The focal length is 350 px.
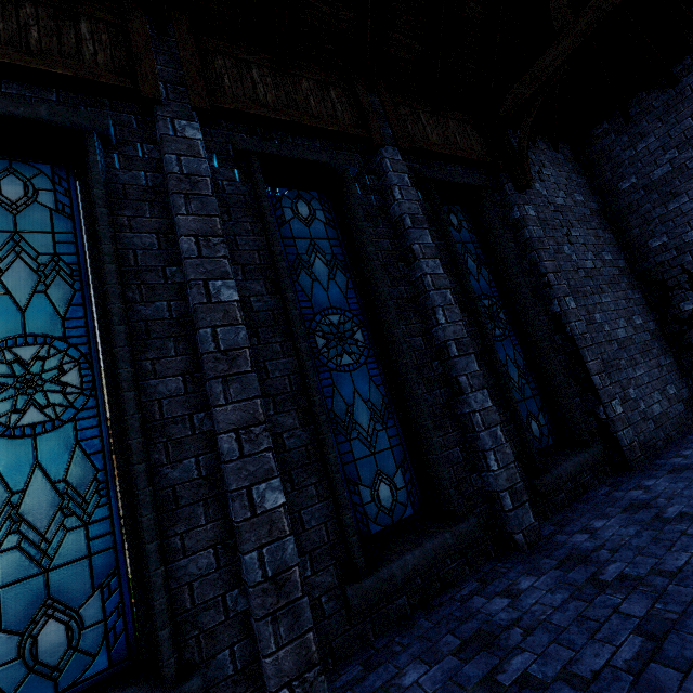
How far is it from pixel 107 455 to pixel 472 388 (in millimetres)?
4011

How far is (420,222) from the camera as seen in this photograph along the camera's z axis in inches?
200

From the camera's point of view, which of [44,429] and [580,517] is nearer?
[44,429]

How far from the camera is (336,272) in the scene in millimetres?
4738

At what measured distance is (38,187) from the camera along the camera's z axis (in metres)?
3.40

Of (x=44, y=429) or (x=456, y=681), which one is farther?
(x=44, y=429)

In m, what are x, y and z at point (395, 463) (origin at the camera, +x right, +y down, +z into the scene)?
(0.60, 1.43, 4.22)

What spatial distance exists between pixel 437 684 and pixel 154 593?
2.19 metres

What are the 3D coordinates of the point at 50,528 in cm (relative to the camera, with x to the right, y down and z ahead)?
(-229, 141, 268)

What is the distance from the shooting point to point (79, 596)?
2639 millimetres

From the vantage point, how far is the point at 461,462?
4379 millimetres

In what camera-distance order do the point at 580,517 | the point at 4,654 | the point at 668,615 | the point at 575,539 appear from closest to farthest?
the point at 4,654, the point at 668,615, the point at 575,539, the point at 580,517

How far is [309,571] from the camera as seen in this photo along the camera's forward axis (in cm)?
319

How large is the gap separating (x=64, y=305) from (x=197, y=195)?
5.38 ft

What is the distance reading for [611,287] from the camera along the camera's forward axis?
24.2 ft

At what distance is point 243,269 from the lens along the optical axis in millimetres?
3857

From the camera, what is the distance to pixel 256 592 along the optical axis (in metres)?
2.72

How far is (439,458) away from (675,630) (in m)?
2.17

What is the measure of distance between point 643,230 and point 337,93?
757 centimetres

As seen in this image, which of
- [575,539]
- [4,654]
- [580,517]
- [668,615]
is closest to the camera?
[4,654]

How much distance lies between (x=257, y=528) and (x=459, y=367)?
9.90ft

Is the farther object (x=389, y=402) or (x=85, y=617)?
(x=389, y=402)

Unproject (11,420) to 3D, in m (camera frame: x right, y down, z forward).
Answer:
(-2.69, 0.59, 2.78)
